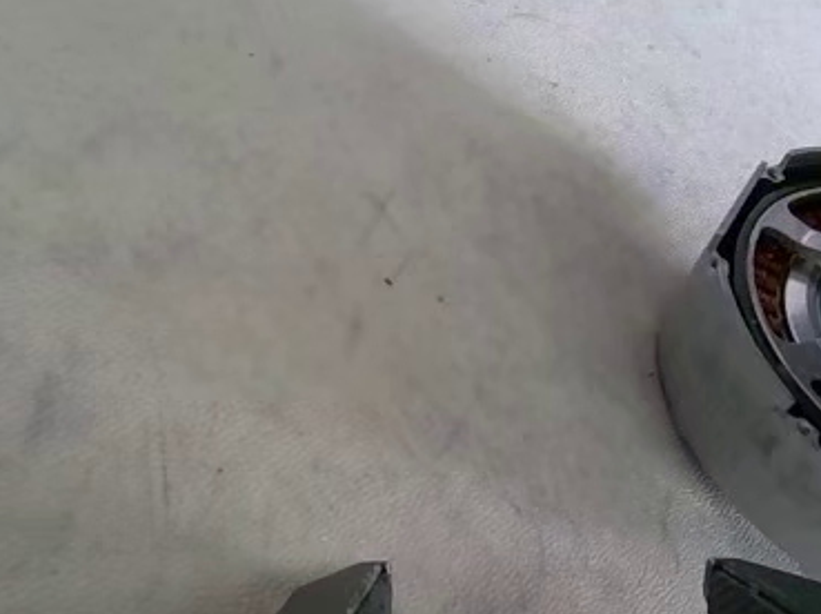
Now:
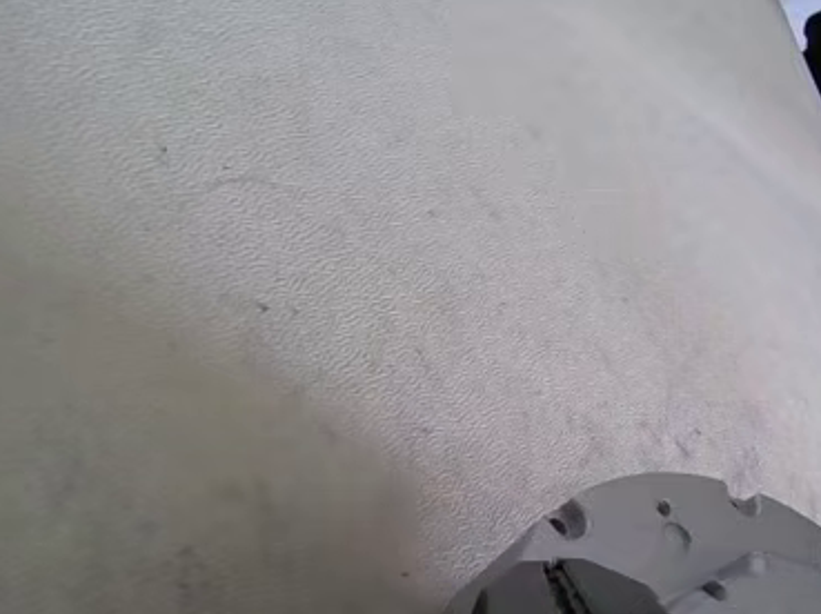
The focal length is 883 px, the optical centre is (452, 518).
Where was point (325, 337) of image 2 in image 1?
[594, 105]
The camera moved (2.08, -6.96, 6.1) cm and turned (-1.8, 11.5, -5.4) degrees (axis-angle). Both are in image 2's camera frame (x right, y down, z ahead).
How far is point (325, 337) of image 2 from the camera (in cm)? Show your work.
Match in image 1: (594, 105)
Lens distortion: small
Without the rotation = (594, 105) rotated by (1.8, -11.5, 5.4) degrees = (456, 85)
Disparity in y = 85 - 337 = -252 px
Pixels from centre = 85 - 518 = -433 px
Depth = (focal length * move down - pixels from centre * move ahead) / disparity = (883 * (-6.96) - (-433) * 6.1) / (-252) = (-6145.68 - (-2641.3)) / (-252) = -3504.38 / (-252) = 13.9 cm
